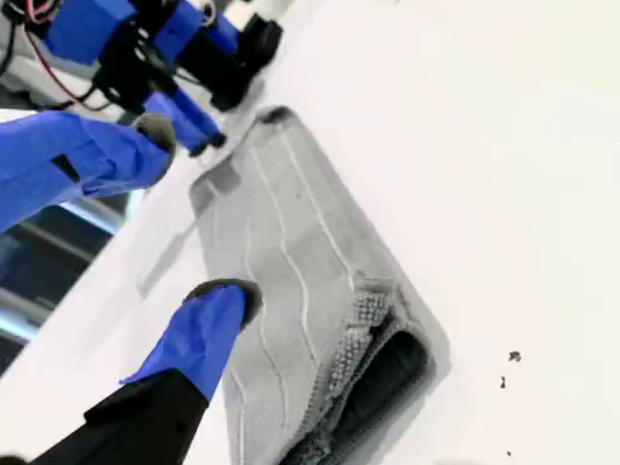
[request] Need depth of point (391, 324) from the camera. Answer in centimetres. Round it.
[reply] roughly 19cm
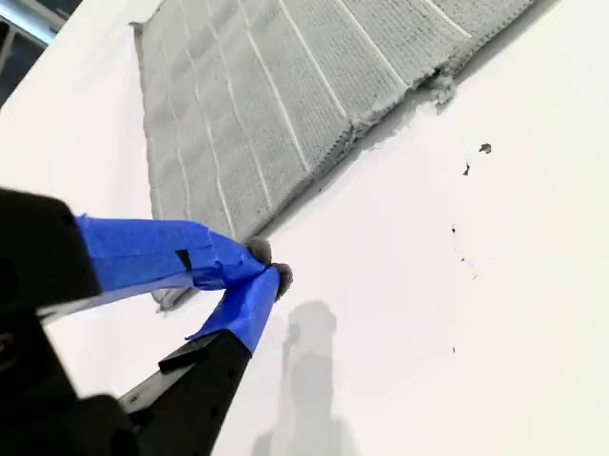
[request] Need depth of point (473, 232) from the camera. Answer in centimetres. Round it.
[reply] roughly 13cm
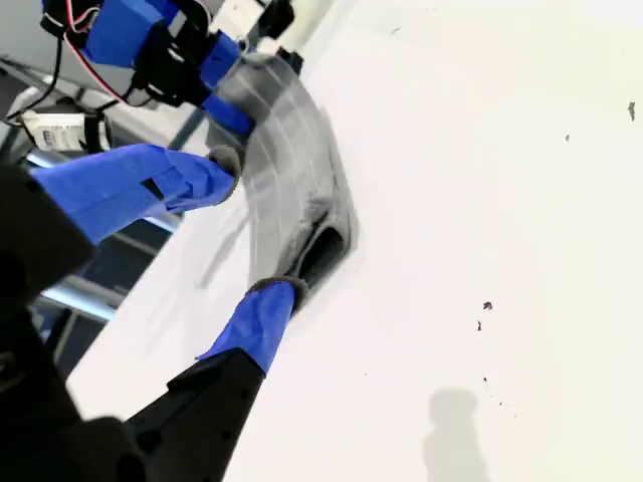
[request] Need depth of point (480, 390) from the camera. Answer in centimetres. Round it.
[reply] roughly 16cm
